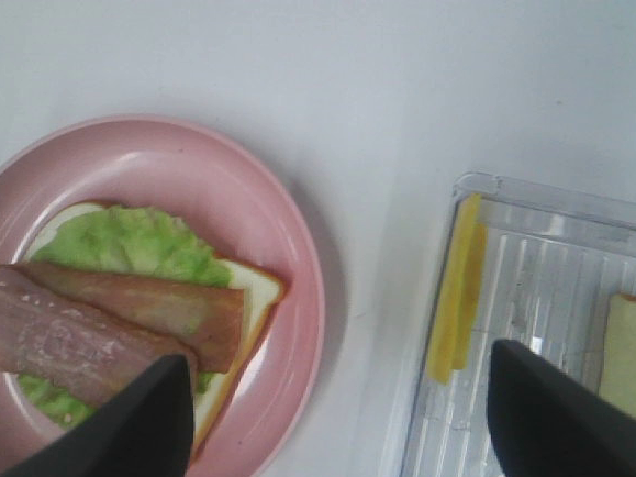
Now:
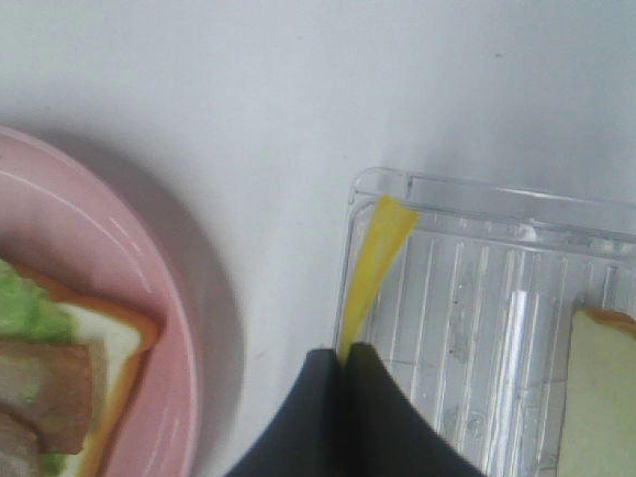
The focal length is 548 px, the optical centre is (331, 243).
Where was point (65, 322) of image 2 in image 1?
[224, 274]
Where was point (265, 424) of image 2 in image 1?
[361, 372]
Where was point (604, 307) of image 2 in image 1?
[634, 294]
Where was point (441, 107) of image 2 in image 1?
[512, 134]
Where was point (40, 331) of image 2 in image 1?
[205, 279]
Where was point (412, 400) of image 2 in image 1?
[480, 360]
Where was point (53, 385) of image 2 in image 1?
[214, 318]
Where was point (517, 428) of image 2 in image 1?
hidden
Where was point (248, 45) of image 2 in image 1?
[369, 81]
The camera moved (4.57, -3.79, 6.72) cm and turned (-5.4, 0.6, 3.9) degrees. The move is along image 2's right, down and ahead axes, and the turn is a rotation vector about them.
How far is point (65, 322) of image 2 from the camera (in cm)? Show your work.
In image 1: (224, 274)
Lens distortion: small
Without the rotation = (224, 274) rotated by (5.4, -0.6, -3.9) degrees = (219, 230)
Disparity in x = 219 - 65 = 154 px
Pixels from centre = 219 - 331 = -112 px
Depth = (focal length * move right - pixels from centre * move ahead) / disparity = (548 * 4.57 - (-112) * 6.72) / 154 = (2504.36 - (-752.64)) / 154 = 3257 / 154 = 21.1 cm
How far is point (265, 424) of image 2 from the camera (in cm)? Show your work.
In image 1: (361, 372)
Lens distortion: small
Without the rotation = (361, 372) rotated by (5.4, -0.6, -3.9) degrees = (362, 316)
Disparity in y = 316 - 424 = -108 px
Pixels from centre = 316 - 243 = 73 px
Depth = (focal length * move down - pixels from centre * move ahead) / disparity = (548 * (-3.79) - 73 * 6.72) / (-108) = (-2076.92 - 490.56) / (-108) = -2567.48 / (-108) = 23.8 cm
